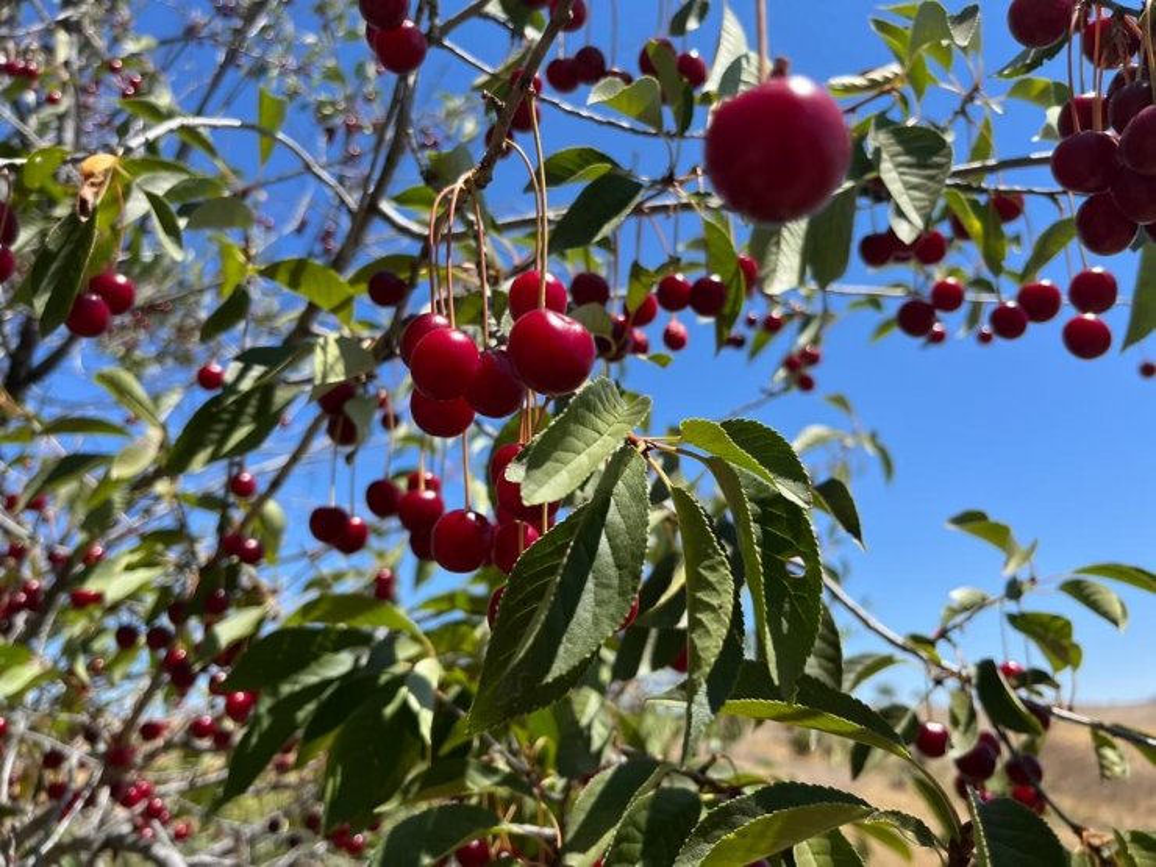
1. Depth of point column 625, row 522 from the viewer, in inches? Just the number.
8.3
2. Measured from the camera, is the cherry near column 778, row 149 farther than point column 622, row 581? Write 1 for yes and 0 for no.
0
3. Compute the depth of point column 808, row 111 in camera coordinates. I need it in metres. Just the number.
0.166
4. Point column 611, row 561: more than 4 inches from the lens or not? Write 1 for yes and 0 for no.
1
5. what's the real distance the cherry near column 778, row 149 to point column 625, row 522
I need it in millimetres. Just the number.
72
